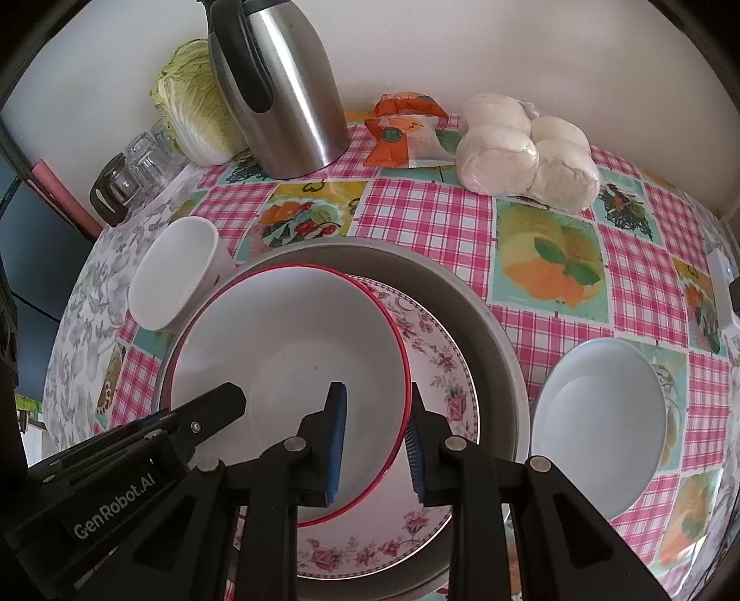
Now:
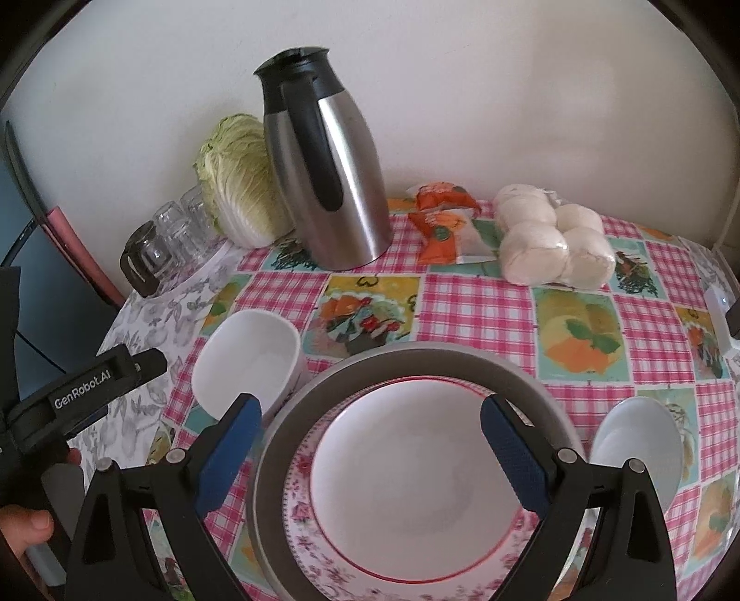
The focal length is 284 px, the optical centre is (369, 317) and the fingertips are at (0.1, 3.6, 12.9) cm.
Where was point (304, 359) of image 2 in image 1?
[233, 265]
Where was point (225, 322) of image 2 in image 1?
[163, 233]
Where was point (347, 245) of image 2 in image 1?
[294, 151]
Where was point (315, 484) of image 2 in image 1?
[180, 375]
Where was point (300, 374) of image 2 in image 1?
[219, 278]
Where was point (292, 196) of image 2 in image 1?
[237, 106]
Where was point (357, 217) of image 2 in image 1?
[304, 124]
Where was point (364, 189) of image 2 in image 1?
[311, 96]
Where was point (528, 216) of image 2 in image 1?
[494, 120]
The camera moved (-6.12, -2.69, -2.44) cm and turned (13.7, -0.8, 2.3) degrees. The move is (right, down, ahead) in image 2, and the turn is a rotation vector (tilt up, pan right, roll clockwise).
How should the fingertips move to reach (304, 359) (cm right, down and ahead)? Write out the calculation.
In image 1: (233, 265)
Lens distortion: too large to triangulate
Estimated depth ≈ 24.4 cm
Right of the camera = (x - centre x) * depth / focal length = (304 - 369) * 24.4 / 284 = -5.6 cm
Down from the camera = (y - centre y) * depth / focal length = (359 - 317) * 24.4 / 284 = 3.6 cm
From the fingertips = (right, down, depth) - fingertips = (-5.6, 3.6, 24.4) - (0.1, 3.6, 12.9) = (-5.7, 0.0, 11.5) cm
Would the fingertips close on that exact spot? no
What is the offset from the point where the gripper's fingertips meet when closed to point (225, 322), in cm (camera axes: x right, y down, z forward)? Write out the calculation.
In image 1: (163, 233)
Lens distortion: too large to triangulate
Estimated depth ≈ 25.9 cm
Right of the camera ≈ -14.4 cm
Down from the camera ≈ 0.6 cm
From the fingertips = (right, down, depth) - fingertips = (-14.4, 0.6, 25.9) - (0.1, 3.6, 12.9) = (-14.5, -3.0, 13.0) cm
Would the fingertips close on that exact spot? no
